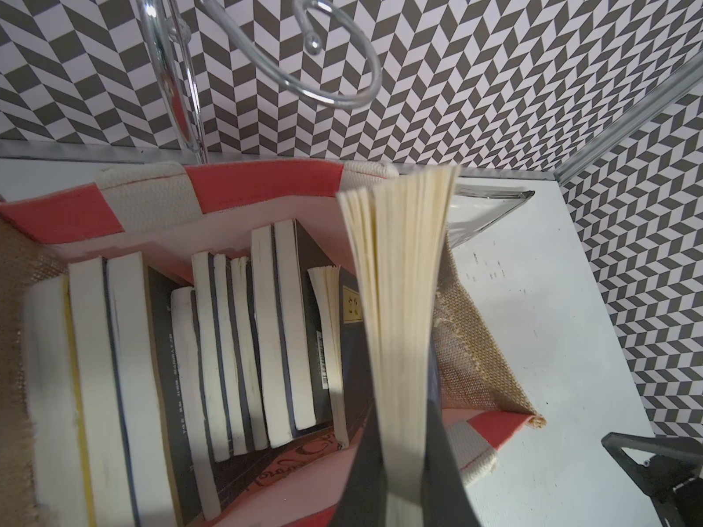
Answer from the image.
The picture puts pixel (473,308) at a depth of 195 millimeters.
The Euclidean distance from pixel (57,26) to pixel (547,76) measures 600 millimeters.
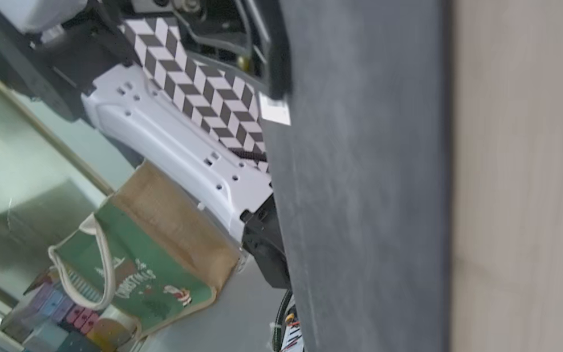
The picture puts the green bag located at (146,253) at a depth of 681 millimeters.
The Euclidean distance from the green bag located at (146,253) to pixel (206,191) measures 349 millimeters.
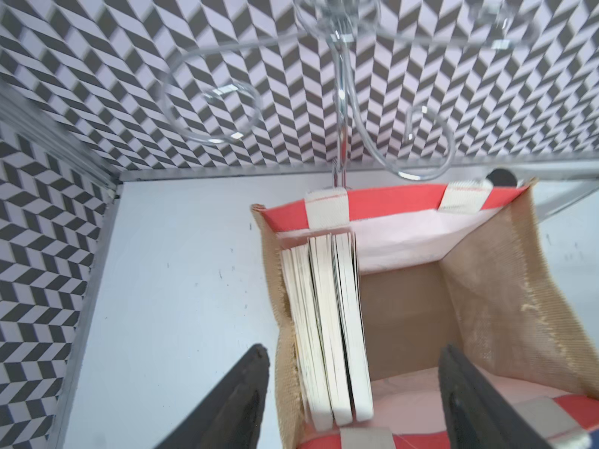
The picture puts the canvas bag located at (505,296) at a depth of 239 millimeters.
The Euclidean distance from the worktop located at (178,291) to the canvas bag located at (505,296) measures 490 millimeters.
